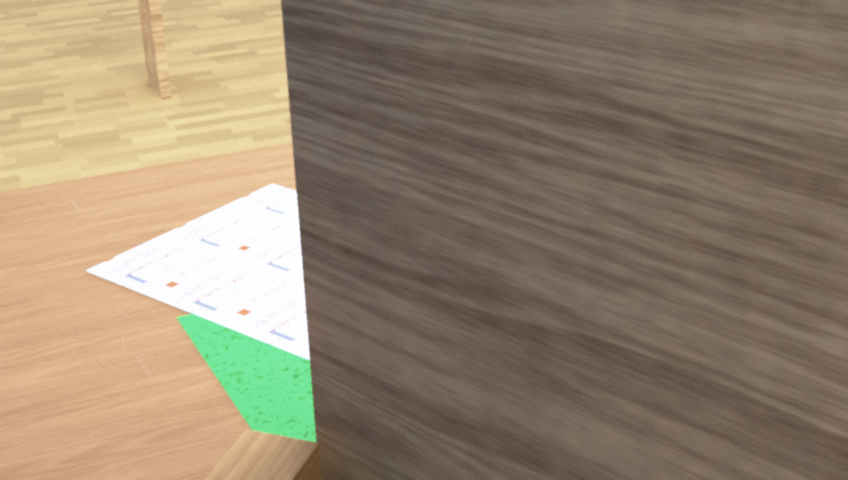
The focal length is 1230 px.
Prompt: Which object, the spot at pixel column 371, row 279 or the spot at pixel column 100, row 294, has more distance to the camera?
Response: The spot at pixel column 100, row 294

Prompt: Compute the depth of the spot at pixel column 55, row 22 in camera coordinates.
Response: 4462 millimetres

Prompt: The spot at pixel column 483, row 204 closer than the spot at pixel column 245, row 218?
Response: Yes

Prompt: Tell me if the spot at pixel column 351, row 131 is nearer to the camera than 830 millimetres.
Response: Yes

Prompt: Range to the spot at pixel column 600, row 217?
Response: 489 millimetres

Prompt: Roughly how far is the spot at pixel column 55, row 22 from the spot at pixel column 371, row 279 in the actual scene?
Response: 4152 millimetres

